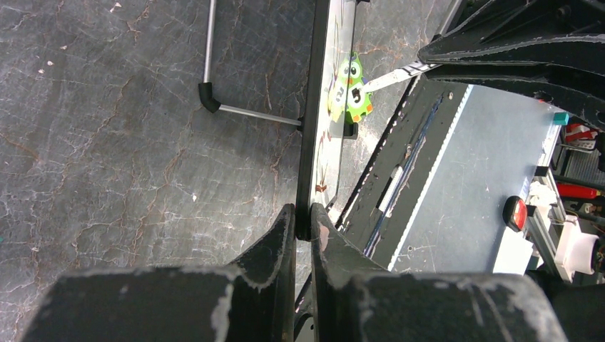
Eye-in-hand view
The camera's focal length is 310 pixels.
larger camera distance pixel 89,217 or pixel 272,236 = pixel 89,217
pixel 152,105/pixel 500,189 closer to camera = pixel 152,105
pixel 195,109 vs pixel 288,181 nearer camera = pixel 195,109
